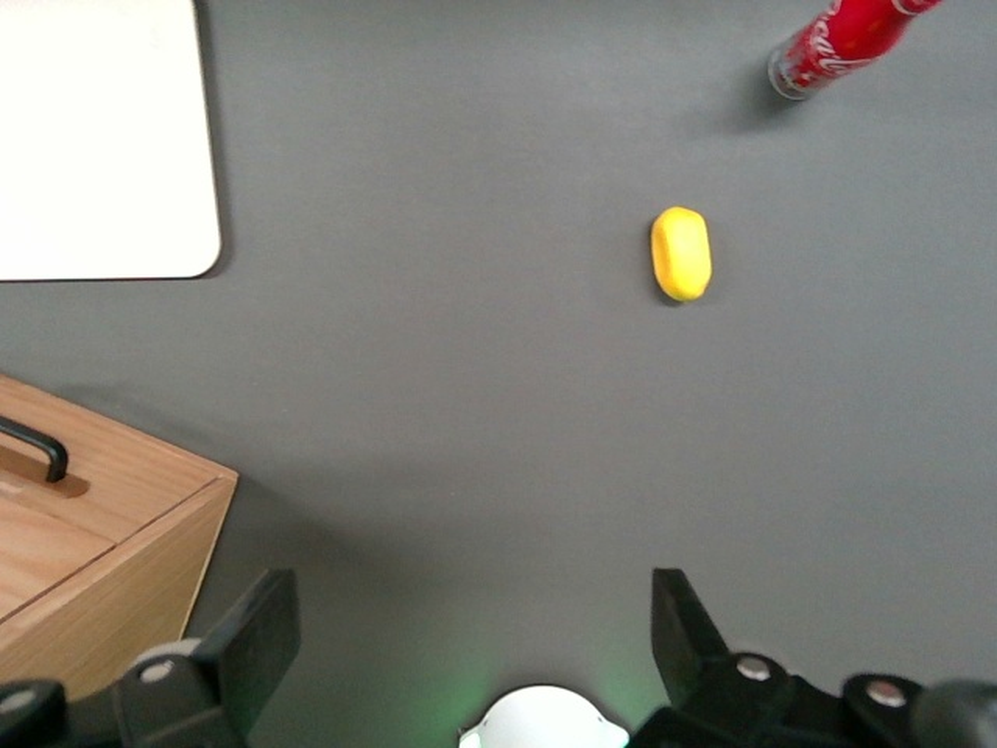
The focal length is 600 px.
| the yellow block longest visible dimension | 0.081 metres |
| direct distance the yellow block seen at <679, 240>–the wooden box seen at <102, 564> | 0.498 metres |
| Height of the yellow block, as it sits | 0.040 metres |
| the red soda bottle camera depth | 0.400 metres |
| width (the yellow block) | 0.047 metres |
